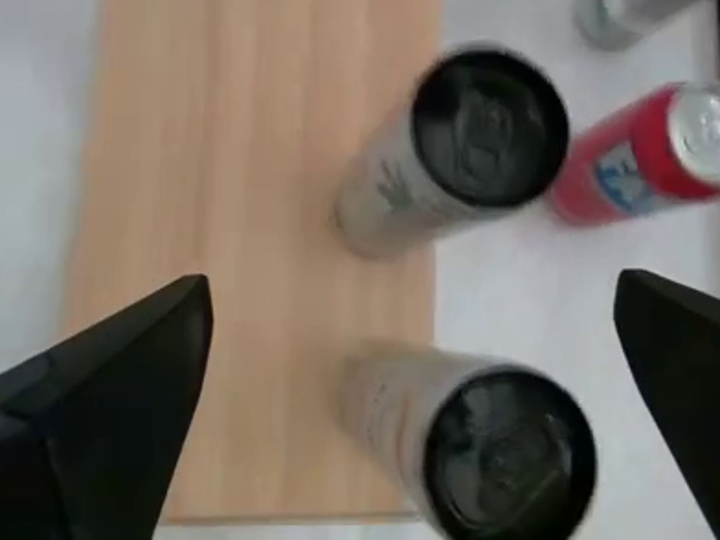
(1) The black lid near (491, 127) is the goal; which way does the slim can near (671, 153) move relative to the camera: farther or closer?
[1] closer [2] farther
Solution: 1
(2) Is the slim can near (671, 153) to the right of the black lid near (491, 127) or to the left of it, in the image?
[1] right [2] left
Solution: 1
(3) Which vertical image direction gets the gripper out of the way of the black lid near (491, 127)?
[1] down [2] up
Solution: 1
